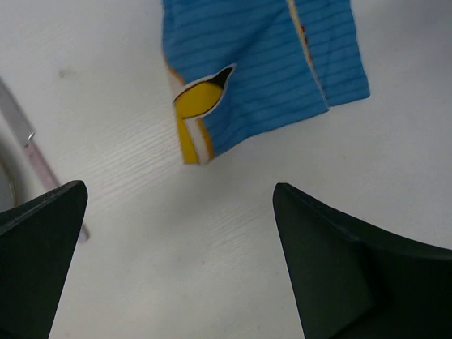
**Tell me: which way should the gripper move sideways to line up with the pink-handled knife at (x=8, y=106), left or right?**
left

**After the gripper moves 23 cm in its pointing direction, are the fingertips short of the point level with the pink-handled knife at (x=8, y=106)?**
no

